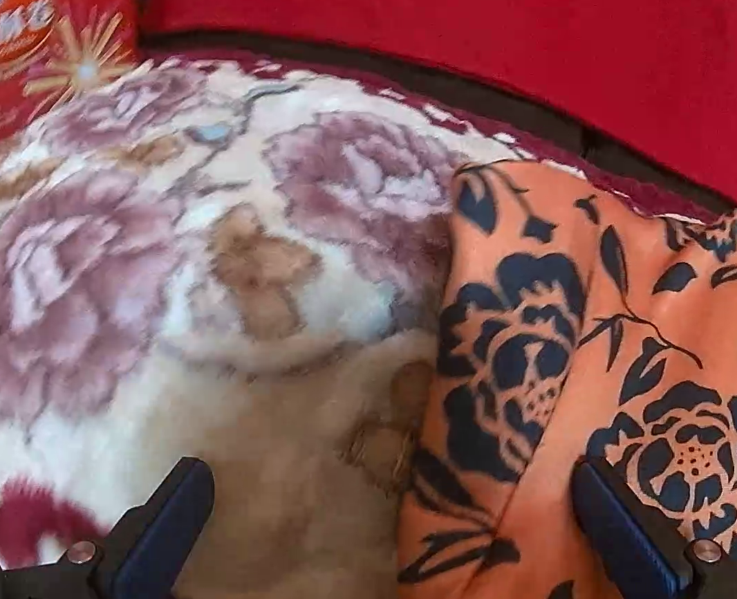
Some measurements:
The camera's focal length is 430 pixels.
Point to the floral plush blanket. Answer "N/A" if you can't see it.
x=129, y=292
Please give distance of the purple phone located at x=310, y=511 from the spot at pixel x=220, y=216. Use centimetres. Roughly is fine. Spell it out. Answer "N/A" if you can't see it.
N/A
